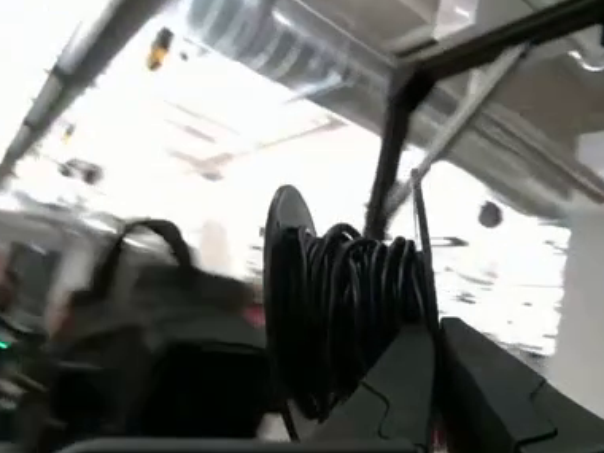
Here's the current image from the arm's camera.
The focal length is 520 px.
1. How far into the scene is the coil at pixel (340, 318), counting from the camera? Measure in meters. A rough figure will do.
about 0.11 m
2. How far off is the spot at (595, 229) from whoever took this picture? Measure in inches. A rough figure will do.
about 136 in
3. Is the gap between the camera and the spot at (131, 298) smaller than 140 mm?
no
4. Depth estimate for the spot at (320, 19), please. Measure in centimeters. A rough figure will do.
about 268 cm
